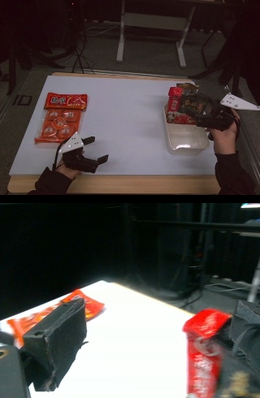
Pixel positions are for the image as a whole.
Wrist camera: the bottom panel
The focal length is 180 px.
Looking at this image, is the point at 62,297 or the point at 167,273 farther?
the point at 167,273

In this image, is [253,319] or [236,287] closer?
[253,319]

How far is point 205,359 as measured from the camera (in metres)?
0.196

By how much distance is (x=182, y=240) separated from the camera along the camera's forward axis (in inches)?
58.22

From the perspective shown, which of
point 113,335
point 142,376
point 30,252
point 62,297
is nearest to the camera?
point 142,376

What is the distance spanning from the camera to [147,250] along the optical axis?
166.8 centimetres

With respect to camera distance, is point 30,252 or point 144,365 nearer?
point 144,365

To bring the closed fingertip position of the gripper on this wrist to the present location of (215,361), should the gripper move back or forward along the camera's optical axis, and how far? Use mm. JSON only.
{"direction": "forward", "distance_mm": 71}

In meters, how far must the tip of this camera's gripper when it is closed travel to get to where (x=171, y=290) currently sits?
1.790

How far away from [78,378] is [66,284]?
3.602 ft

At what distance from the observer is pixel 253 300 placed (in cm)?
151.9

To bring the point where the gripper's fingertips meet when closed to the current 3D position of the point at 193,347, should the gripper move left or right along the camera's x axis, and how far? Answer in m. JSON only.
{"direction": "right", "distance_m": 0.060}

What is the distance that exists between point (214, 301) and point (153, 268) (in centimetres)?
69.9

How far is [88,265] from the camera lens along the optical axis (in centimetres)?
147.6

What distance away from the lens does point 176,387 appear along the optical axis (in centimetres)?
32.8

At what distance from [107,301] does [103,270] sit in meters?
1.022

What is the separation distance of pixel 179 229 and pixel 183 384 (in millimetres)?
1376

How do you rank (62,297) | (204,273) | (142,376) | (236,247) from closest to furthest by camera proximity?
(142,376) < (62,297) < (204,273) < (236,247)

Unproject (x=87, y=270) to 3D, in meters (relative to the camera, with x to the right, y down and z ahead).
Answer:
(-0.343, -0.245, 1.482)

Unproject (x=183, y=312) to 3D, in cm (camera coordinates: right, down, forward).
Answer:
(16.8, 3.7, 54.1)

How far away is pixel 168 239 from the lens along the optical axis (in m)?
1.544

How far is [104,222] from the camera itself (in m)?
1.447

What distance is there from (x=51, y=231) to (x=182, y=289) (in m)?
1.259

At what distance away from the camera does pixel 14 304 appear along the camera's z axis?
44.52 inches

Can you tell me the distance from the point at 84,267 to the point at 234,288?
5.219ft

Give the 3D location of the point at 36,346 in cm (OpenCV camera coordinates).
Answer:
(-3.3, 1.6, 6.5)

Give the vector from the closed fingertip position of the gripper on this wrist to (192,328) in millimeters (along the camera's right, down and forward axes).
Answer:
(54, 25, 80)
